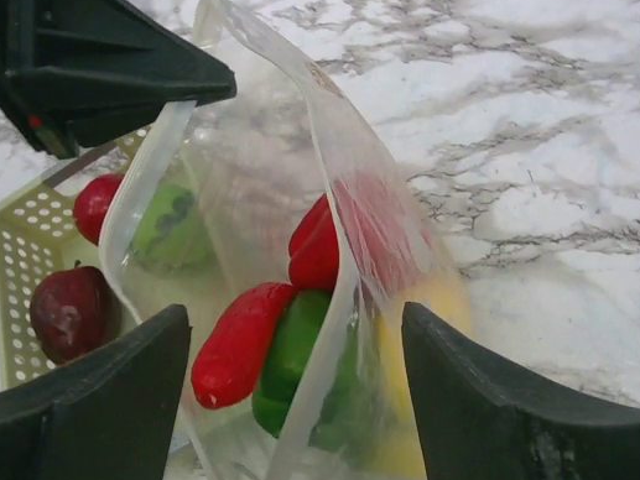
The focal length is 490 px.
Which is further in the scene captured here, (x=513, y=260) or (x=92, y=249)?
(x=92, y=249)

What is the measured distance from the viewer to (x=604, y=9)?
429 millimetres

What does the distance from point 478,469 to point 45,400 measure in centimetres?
7.2

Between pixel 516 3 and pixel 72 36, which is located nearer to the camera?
pixel 72 36

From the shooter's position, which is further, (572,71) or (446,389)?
(572,71)

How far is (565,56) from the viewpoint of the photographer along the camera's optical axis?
1.391 feet

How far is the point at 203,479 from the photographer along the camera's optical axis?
37.8cm

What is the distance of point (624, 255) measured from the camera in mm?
346

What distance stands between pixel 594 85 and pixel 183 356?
41.0cm

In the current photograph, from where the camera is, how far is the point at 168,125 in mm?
211

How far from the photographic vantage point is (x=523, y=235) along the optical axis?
37.4 cm

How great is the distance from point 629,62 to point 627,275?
18.7 cm

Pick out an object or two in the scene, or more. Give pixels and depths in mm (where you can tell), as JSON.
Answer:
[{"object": "zipper", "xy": [269, 42]}, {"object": "dark red fruit", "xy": [67, 311], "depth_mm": 401}, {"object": "zip-top bag", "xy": [250, 175]}, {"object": "mesh basket", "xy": [21, 236]}, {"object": "green pepper", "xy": [294, 348]}, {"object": "red pepper", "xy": [331, 236]}]

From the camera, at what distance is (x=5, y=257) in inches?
17.58

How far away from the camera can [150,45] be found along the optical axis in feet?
0.708

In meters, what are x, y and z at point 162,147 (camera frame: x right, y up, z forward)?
(-0.067, 0.039, 0.206)

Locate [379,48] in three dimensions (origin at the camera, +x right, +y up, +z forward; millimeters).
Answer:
(60, 193, 494)
